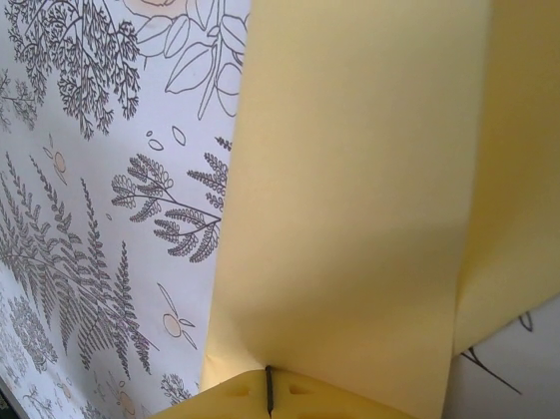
**Question:** What's the spacing between the jaw tips and the folded wing located at (533,150)? Use meters. Answer in a sentence.
**Answer:** The gap from the gripper tips to the folded wing located at (533,150) is around 0.072 metres.

